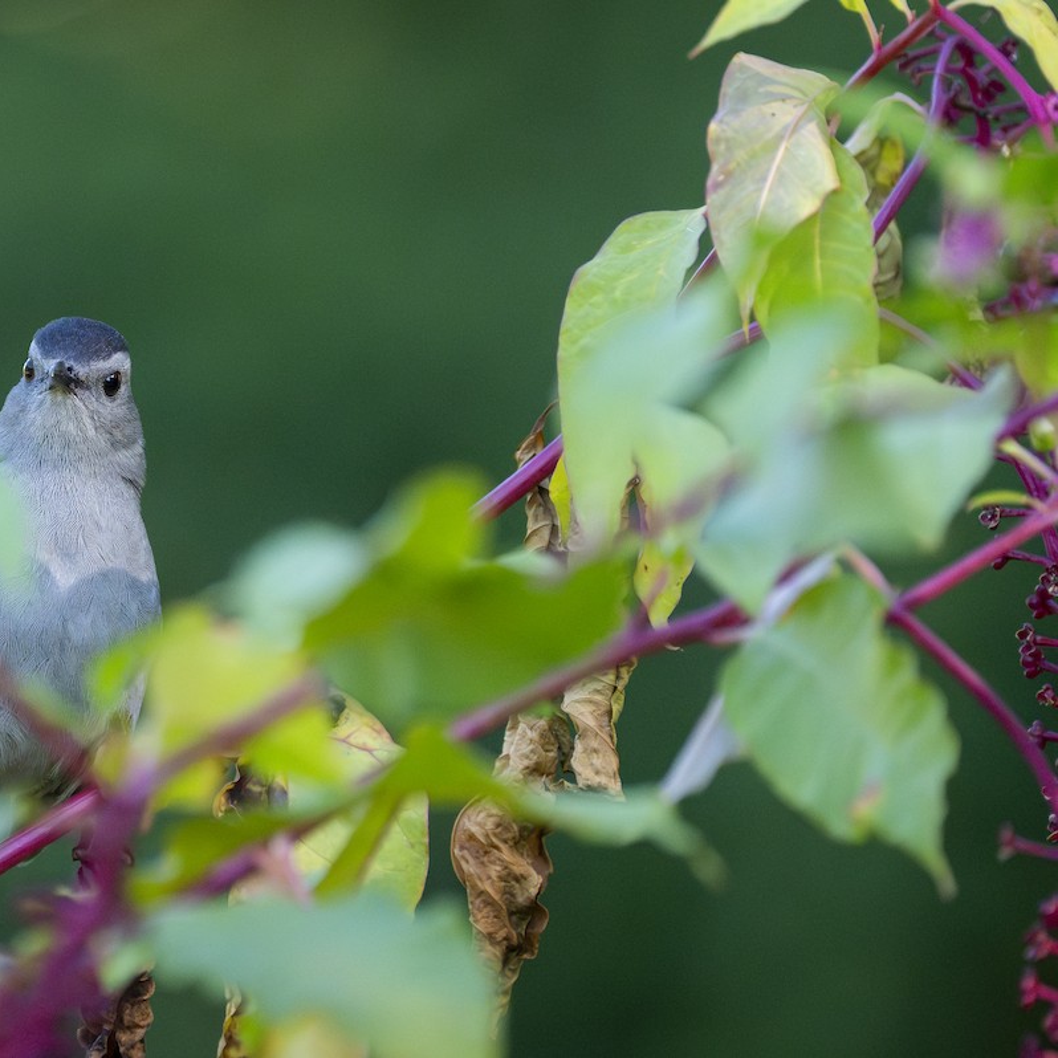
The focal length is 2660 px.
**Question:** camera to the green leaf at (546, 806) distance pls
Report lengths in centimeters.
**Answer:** The depth is 45.6 cm.

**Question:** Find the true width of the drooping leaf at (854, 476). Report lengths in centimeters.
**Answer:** roughly 3.9 cm

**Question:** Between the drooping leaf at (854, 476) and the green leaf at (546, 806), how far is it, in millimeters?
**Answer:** My estimate is 76 mm.

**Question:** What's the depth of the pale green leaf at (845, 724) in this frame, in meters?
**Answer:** The depth is 0.480 m.

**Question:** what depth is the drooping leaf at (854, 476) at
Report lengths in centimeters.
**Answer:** Somewhere near 44.3 cm.

